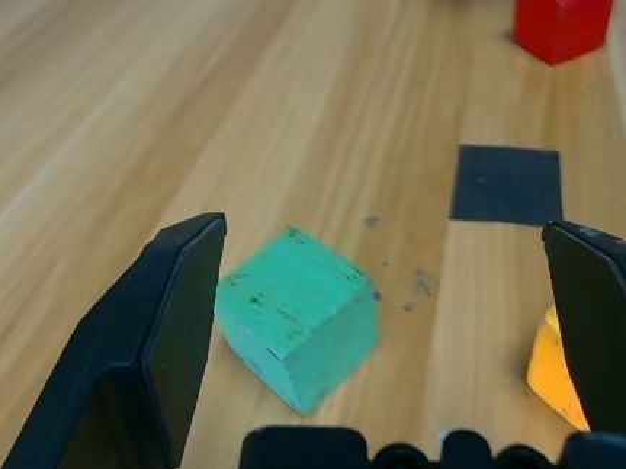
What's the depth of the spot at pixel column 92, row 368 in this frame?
Its depth is about 78 millimeters.

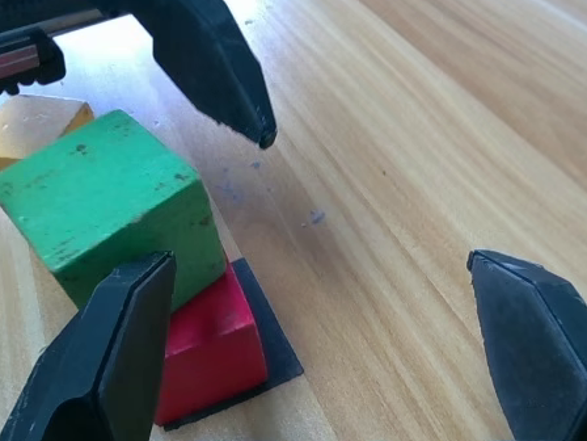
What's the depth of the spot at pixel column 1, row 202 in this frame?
Its depth is about 117 millimeters.

